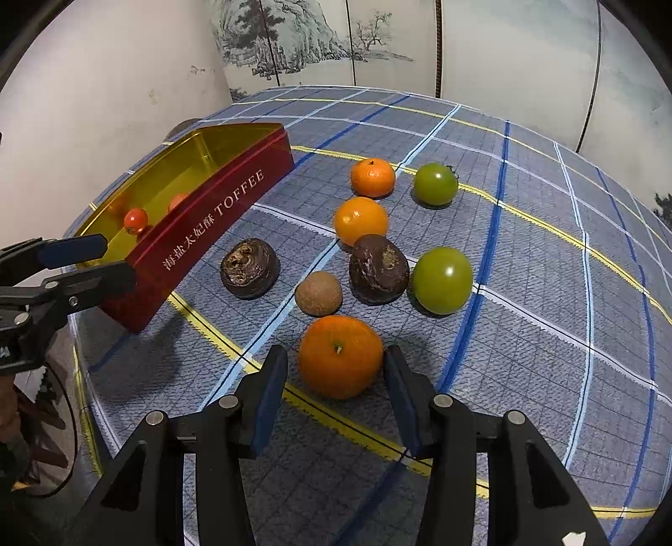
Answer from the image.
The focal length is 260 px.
**I'd like the distance from the camera to the small brown fruit located at (x=318, y=293). A rough figure will do. Answer in a sentence.**
The depth is 5 inches.

**distance from camera to the point located at (x=546, y=294)? A rough figure will do. Answer in a sentence.**
I'd estimate 5 inches.

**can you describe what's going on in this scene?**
a black gripper is reaching toward an orange citrus fruit on a table covered with a blue-grey checked cloth. more orange, green and dark brown round items are spread out behind it, and a red box with a gold inside sits to the left with small red fruits in it. another black gripper is at the left edge, and there are panels with a landscape painting in the background.

**What's the range from the camera to the orange mandarin located at (x=340, y=357)? A rough figure will do. Tell me briefly.**
Roughly 4 inches from the viewpoint.

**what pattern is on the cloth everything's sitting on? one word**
plaid

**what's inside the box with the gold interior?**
small red tomato-like fruits

